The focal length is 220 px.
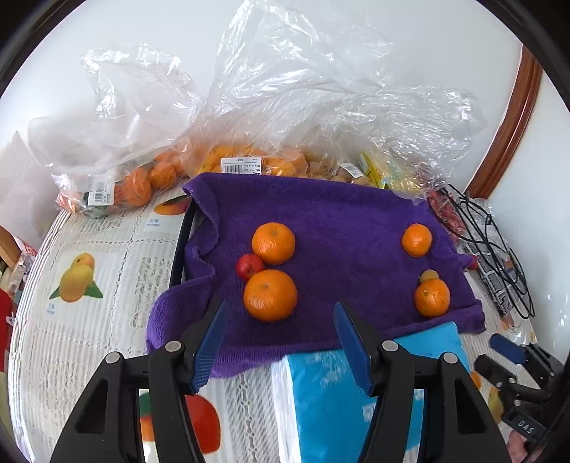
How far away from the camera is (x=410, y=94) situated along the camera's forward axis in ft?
0.522

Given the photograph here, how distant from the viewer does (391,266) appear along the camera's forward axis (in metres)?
0.241

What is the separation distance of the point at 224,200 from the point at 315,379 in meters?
0.214

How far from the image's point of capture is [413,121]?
177 mm

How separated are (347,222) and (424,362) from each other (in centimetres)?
22.9

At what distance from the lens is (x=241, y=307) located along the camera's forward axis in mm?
181

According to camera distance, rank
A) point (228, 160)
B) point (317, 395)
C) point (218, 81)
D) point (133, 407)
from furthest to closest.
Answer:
point (228, 160) > point (218, 81) > point (317, 395) > point (133, 407)

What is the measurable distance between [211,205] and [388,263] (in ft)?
0.712

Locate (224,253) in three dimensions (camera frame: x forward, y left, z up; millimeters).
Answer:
(214, 57, -6)

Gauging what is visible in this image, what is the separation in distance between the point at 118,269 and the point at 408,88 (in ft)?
1.177

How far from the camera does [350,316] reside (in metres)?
0.095

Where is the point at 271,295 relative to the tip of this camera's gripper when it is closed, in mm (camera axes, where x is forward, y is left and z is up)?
(31, 7, -1)

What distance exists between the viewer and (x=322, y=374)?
0.104m

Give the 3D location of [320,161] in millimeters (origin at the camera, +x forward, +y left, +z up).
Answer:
(284, -53, 119)

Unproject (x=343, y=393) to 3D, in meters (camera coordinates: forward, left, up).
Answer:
(0.097, -0.033, -0.079)

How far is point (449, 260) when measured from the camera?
227mm

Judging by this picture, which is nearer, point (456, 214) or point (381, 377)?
point (381, 377)

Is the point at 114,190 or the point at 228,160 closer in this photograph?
the point at 114,190

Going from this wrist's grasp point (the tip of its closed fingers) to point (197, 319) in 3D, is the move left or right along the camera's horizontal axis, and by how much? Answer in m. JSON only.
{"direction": "left", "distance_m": 0.066}

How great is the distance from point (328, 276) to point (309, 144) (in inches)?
6.38

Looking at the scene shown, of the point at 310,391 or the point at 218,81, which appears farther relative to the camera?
the point at 218,81

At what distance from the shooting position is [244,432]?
0.117 metres

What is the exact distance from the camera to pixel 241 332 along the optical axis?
0.167 m

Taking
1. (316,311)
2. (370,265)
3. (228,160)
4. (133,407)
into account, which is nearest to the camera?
(133,407)

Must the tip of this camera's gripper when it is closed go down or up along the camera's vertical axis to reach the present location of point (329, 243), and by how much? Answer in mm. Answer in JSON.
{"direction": "up", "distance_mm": 39}

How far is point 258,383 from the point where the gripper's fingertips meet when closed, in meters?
0.073

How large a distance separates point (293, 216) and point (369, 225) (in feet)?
0.350
